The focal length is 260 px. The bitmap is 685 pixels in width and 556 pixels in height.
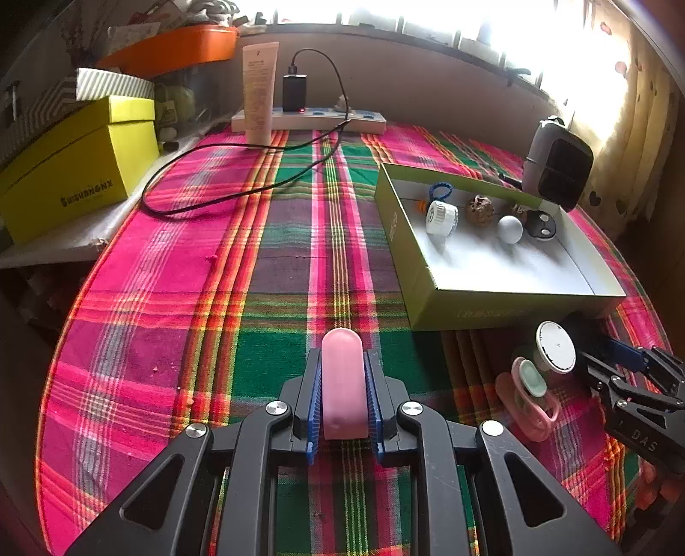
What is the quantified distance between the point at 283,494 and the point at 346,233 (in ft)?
0.557

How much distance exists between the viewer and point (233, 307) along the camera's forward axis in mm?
143

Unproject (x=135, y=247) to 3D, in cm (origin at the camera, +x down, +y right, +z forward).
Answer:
(-3.5, -17.0, 16.6)

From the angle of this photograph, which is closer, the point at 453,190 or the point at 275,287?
the point at 275,287

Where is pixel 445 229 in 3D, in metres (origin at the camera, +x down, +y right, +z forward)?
(-0.047, 0.080, 0.189)

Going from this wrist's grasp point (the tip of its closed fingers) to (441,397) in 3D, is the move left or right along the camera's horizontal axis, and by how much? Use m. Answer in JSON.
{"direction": "right", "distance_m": 0.051}

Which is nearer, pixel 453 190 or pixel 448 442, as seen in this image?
pixel 448 442

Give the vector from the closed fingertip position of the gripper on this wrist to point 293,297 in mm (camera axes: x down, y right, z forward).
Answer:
(-31, -28, 21)

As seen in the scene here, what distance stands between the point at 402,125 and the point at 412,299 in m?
0.481

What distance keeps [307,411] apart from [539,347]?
11.9 cm

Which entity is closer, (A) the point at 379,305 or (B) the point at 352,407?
(B) the point at 352,407

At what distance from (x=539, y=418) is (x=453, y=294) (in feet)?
0.269

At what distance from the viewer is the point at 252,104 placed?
25.1cm

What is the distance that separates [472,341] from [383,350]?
5.7 cm

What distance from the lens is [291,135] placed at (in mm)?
344

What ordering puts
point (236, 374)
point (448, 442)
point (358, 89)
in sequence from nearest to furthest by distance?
point (448, 442)
point (236, 374)
point (358, 89)

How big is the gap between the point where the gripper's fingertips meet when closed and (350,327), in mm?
20

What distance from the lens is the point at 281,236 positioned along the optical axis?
18.5 centimetres

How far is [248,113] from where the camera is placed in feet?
0.853

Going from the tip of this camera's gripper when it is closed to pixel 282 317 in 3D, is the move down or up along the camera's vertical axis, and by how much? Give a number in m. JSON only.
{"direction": "up", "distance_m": 0.020}

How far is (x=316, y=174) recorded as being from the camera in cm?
25.2

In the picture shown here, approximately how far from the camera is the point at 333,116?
354 millimetres

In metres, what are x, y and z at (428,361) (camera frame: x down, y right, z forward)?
(0.038, 0.046, 0.133)

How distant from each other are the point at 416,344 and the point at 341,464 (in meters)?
0.075

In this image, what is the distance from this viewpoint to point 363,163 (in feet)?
0.918

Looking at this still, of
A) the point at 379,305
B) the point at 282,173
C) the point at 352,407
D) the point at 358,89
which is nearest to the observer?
the point at 352,407

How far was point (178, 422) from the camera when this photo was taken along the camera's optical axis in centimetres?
9.7
